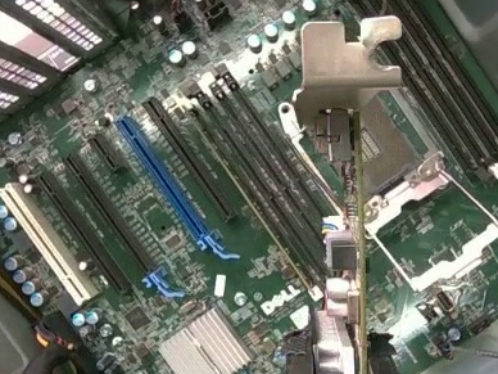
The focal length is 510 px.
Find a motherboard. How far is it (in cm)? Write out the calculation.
Position in the image: (164, 202)
Edges: (78, 333), (466, 47)
Size in the image = sqrt((466 - 78)^2 + (333 - 47)^2) = 482 px
Real size ≈ 30.4 cm
Depth = focal length * real size / size in the image = 510 * 30.4 / 482 = 32.2 cm
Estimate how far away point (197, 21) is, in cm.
31.7
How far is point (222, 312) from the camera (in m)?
0.322
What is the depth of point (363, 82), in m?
0.122
